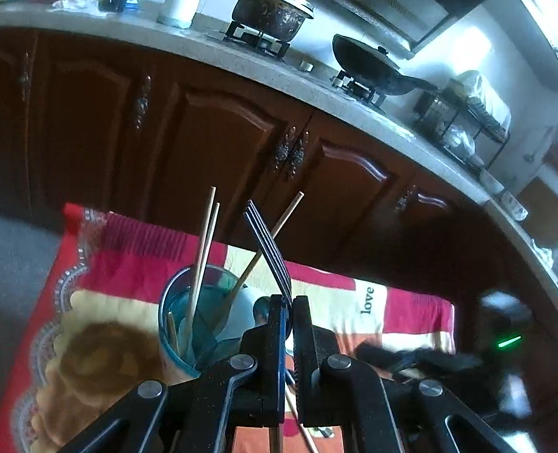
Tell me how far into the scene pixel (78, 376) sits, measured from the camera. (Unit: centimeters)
about 26.3 centimeters
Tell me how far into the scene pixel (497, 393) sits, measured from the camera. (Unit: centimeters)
about 15.1 centimeters
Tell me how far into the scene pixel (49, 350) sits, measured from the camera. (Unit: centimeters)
about 26.4 centimeters
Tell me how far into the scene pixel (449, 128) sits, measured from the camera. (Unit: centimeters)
about 112.2 centimeters
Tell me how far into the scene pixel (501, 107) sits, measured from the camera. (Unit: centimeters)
about 106.8 centimeters
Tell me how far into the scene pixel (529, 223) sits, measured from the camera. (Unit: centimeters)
about 108.3 centimeters
